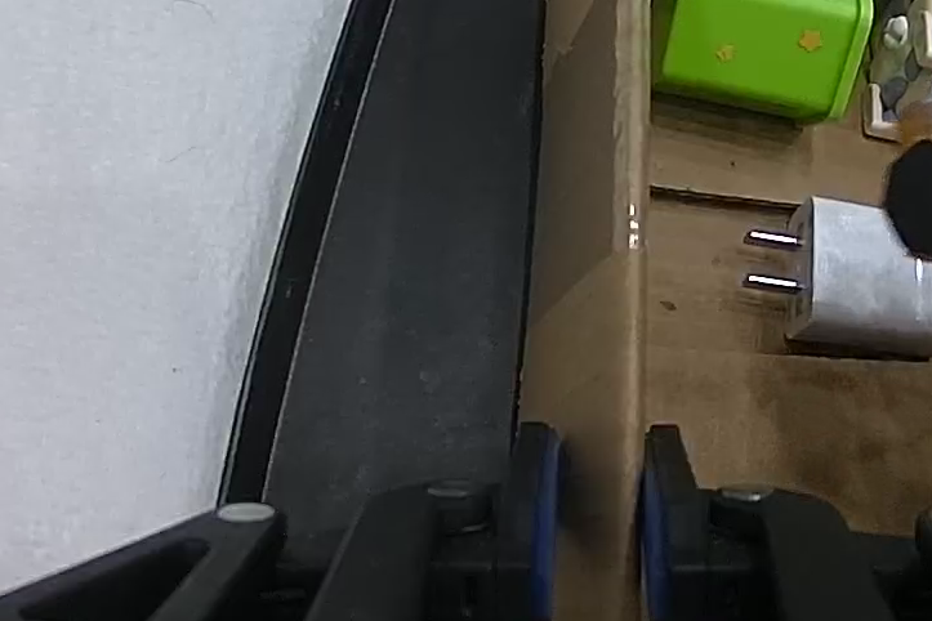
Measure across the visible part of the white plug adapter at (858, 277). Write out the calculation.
Actual size ≈ 4.0 cm
Endpoints: (853, 357), (863, 205)
Size in the image = √((863 - 853)² + (357 - 205)²) = 152 px
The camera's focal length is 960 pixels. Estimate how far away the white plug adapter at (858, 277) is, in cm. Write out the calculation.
Distance = focal length × actual size / size in the image = 960 × 4.0 / 152 = 25.3 cm
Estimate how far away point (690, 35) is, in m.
0.236
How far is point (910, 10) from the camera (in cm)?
25.7
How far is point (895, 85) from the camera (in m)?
0.264
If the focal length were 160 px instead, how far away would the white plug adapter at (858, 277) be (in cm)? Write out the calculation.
Distance = focal length × actual size / size in the image = 160 × 4.0 / 152 = 4.2 cm
